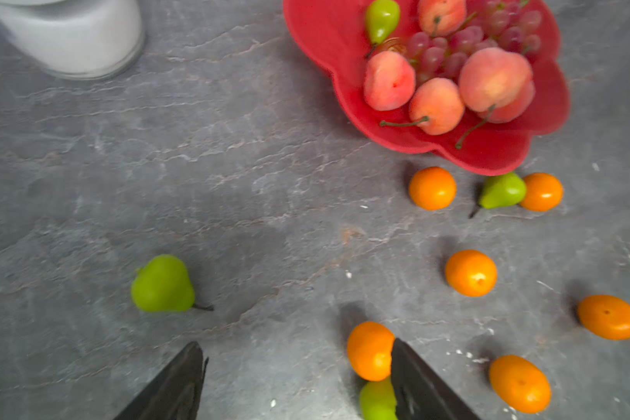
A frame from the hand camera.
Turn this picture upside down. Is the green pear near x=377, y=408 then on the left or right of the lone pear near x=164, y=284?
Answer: left
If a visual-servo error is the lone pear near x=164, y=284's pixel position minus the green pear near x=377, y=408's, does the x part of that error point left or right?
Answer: left
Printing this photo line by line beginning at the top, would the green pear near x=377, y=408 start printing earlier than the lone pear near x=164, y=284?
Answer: no
